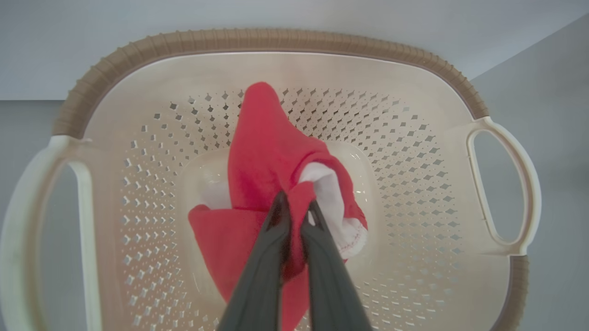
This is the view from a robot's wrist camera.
The distance between the lens and point (311,110) is 21 centimeters.
Relative to the camera, point (385,169) sits at a depth of 26 centimeters.
Point (55,309) lies at roughly 22 centimeters from the camera.
Looking through the camera, point (462,305) is about 19 centimeters away.
The image puts point (391,170) at a depth of 26 centimeters.
The vector from point (462,305) to point (55,309) has a length of 41 centimeters.
Looking through the camera, point (426,276) is about 22 centimeters away.
The range from the camera to point (268,49) is 14 centimeters.
